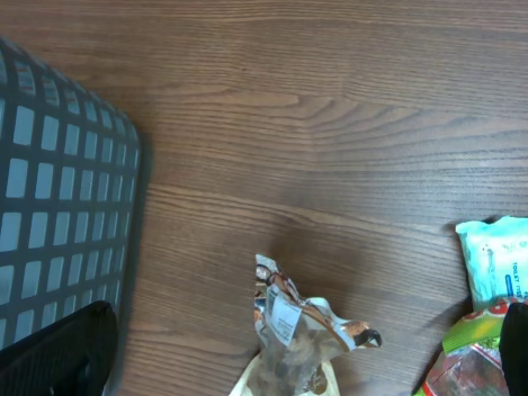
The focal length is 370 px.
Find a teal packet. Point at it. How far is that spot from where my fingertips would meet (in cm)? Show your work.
Where the fingertips would meet: pixel (299, 324), depth ≈ 9.5 cm
Teal packet: pixel (506, 244), depth ≈ 32.5 cm
Forward = object depth - fingertip depth = 32.5 - 9.5 = 23.0 cm
Right of the fingertips ≈ 18.2 cm
Down from the fingertips ≈ 1.1 cm
Total distance = √(forward² + right² + down²) = √(23.0² + 18.2² + 1.1²) = 29.4 cm
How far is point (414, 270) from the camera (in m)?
0.37
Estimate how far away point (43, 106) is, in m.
0.25
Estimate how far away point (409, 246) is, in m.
0.37
